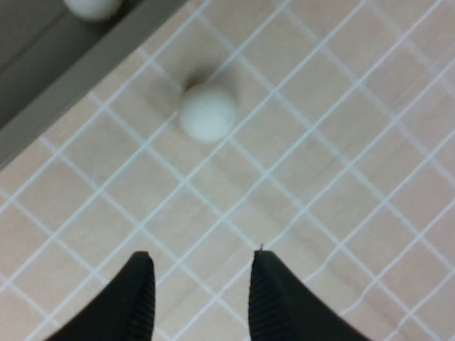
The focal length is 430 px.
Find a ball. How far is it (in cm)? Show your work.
Pixel: (208, 105)
Edge pixels: (207, 84), (207, 143)
Span in pixels = 143 - 84 = 59 px
Actual span ≈ 3.8 cm
Depth = focal length · actual span / span in pixels = 430 · 3.8 / 59 = 27.7 cm
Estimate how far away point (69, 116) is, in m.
0.300
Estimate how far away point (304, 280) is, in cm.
32.0
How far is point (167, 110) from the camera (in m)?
0.304
